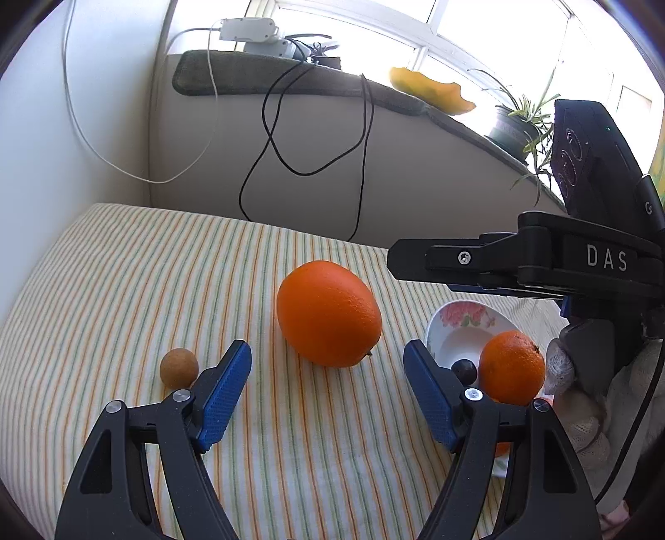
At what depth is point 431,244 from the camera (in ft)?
0.33

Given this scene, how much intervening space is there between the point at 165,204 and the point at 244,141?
206 millimetres

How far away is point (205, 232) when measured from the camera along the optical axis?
0.23 meters

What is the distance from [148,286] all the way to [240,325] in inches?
3.41

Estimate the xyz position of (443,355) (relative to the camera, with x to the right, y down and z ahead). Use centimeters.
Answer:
(9.7, 6.6, 19.2)

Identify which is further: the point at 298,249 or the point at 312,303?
the point at 298,249

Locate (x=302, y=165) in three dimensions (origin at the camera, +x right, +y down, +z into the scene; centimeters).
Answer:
(-4.2, -18.5, 39.9)

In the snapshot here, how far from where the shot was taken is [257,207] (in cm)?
44.3

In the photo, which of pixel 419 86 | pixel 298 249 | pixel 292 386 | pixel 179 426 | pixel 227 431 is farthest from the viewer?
pixel 419 86

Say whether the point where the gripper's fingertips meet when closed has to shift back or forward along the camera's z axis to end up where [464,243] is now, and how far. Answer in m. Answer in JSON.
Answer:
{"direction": "back", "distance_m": 0.037}

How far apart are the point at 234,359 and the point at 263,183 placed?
0.38 m

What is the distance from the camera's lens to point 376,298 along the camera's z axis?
240 millimetres

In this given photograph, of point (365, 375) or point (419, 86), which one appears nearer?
point (365, 375)

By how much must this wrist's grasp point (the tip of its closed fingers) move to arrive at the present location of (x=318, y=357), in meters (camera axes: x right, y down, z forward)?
(-0.005, 0.014, 0.020)

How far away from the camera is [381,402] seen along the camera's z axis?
0.17 metres

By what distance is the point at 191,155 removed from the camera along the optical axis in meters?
0.36

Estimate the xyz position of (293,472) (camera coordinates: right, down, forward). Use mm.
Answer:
(-20, 113, 115)

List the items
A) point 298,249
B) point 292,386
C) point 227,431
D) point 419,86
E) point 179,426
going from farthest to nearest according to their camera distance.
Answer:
1. point 419,86
2. point 298,249
3. point 292,386
4. point 227,431
5. point 179,426

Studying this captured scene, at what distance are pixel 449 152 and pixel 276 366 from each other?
459 mm

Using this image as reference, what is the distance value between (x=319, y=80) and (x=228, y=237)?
0.28 meters

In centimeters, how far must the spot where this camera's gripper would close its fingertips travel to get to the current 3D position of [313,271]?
4.7

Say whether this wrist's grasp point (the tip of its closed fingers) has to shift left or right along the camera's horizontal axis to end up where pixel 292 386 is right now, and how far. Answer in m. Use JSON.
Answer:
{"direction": "left", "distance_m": 0.023}

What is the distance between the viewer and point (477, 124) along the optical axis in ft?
1.97

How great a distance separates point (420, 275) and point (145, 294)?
0.639 ft

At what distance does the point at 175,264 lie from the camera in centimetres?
19.5

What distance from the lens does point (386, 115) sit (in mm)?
350

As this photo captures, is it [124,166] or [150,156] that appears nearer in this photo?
[124,166]
